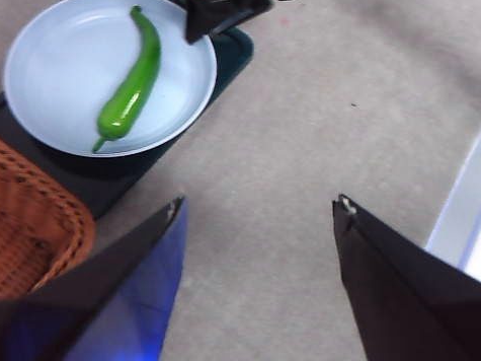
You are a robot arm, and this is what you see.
<question>Which one is less far from the gripper tips: the plate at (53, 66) or the pepper? Format: JSON</question>
<answer>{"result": "pepper"}</answer>
